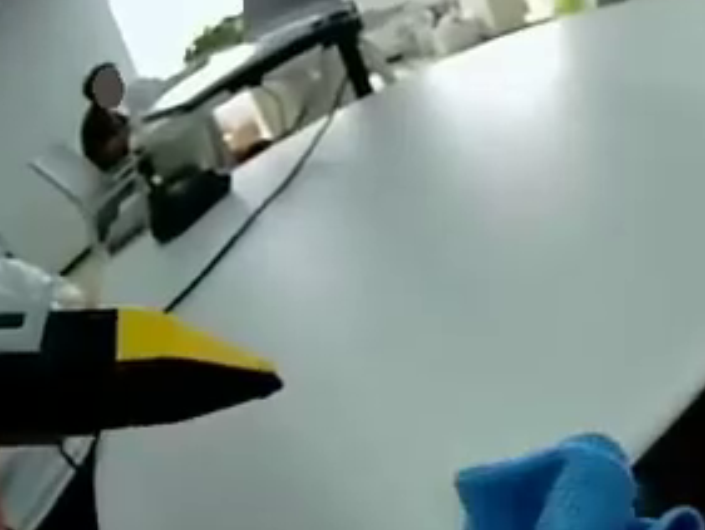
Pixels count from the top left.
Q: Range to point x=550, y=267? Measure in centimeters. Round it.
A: 22 centimeters.
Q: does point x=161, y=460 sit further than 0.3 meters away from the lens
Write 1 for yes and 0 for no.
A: 0
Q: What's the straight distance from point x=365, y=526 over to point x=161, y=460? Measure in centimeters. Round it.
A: 13 centimeters.
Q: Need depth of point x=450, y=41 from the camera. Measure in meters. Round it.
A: 4.31 meters.
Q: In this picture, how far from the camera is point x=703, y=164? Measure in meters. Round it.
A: 0.24 meters.
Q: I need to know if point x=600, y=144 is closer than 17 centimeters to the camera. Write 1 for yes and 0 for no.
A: 0
